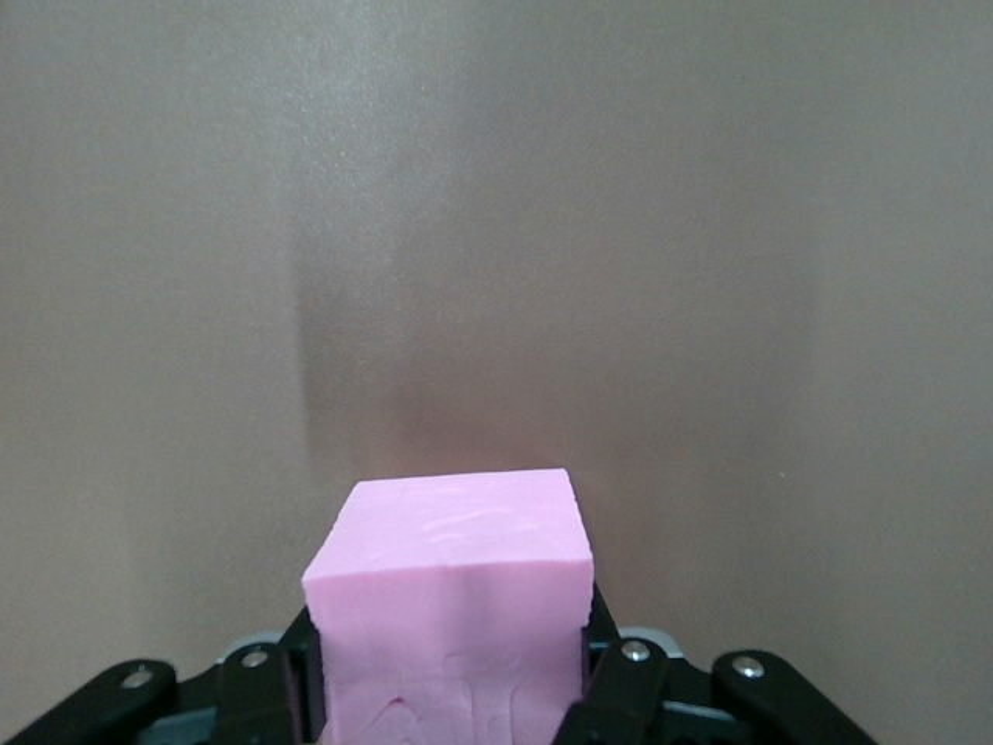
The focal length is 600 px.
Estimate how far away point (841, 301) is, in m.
0.173
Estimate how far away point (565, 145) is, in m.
0.165
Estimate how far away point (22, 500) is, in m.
0.178
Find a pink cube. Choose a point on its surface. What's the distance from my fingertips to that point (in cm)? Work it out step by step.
Where the fingertips would meet: pixel (460, 593), depth ≈ 16.4 cm
Pink cube: pixel (450, 582), depth ≈ 11.9 cm
Ahead = object depth − fingertip depth = 11.9 − 16.4 = -4.5 cm
Right of the fingertips ≈ 0.1 cm
Down from the fingertips ≈ -1.8 cm
Total distance = √(ahead² + right² + down²) = √((-4.5)² + 0.1² + (-1.8)²) = 4.8 cm
